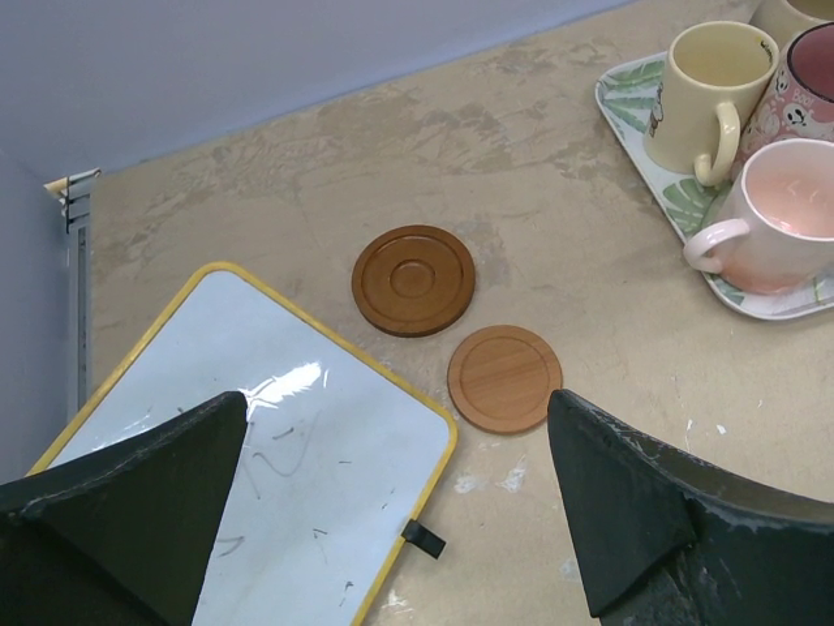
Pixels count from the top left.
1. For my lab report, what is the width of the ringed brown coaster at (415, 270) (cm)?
10.9 cm
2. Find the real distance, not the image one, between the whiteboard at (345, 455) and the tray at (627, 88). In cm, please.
45.9 cm
